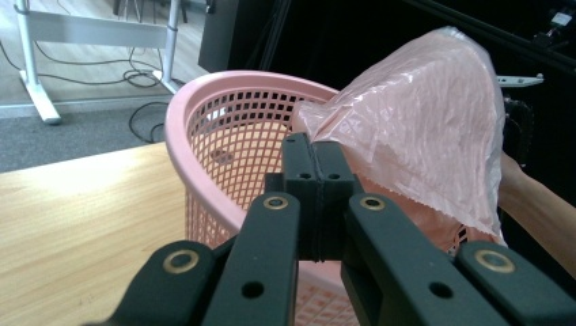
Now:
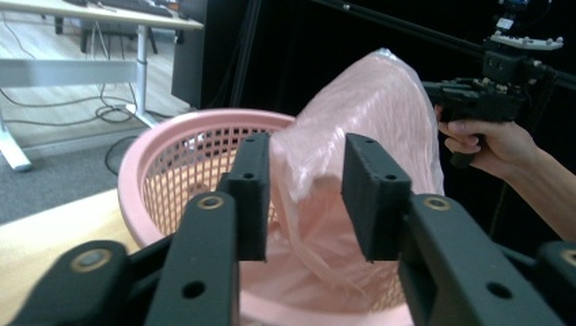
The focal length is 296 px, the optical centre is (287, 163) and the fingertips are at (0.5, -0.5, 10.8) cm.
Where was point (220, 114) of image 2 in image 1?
[259, 77]
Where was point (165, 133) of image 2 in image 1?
[205, 87]
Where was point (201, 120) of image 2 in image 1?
[241, 80]
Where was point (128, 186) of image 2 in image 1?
[176, 133]
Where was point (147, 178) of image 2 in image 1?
[187, 130]
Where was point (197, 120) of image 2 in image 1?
[235, 79]
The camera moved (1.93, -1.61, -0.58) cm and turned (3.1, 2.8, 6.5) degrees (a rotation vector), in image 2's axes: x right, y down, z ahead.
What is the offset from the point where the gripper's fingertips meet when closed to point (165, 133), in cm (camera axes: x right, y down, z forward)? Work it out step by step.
Same point in image 1: (205, 87)
Lens distortion: small
Without the rotation = (205, 87) rotated by (-3.1, -2.8, -6.5) degrees = (183, 113)
Disparity in y = 113 - 133 = -20 px
Pixels from centre = 113 - 163 = -50 px
Depth = (focal length * move down - pixels from centre * move ahead) / disparity = (296 * (-1.61) - (-50) * (-0.58)) / (-20) = (-476.56 - 29) / (-20) = -505.56 / (-20) = 25.3 cm
Right of the camera ≈ -10.6 cm
Down from the camera ≈ -2.5 cm
Offset = (right, down, depth) - fingertips = (-10.6, -2.5, 25.3) - (0.5, -0.5, 10.8) = (-11.1, -2.0, 14.5) cm
Is that point where the fingertips would close? no
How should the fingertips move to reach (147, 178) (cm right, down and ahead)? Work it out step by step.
Same point in image 1: (187, 130)
Lens distortion: small
Without the rotation = (187, 130) rotated by (-3.1, -2.8, -6.5) degrees = (169, 158)
Disparity in x = 169 - 147 = 22 px
Pixels from centre = 169 - 287 = -118 px
Depth = (focal length * move right - pixels from centre * move ahead) / disparity = (296 * 1.93 - (-118) * (-0.58)) / 22 = (571.28 - 68.44) / 22 = 502.84 / 22 = 22.9 cm
Right of the camera ≈ -11.0 cm
Down from the camera ≈ 1.2 cm
Offset = (right, down, depth) - fingertips = (-11.0, 1.2, 22.9) - (0.5, -0.5, 10.8) = (-11.5, 1.7, 12.1) cm
Is that point where the fingertips would close? no
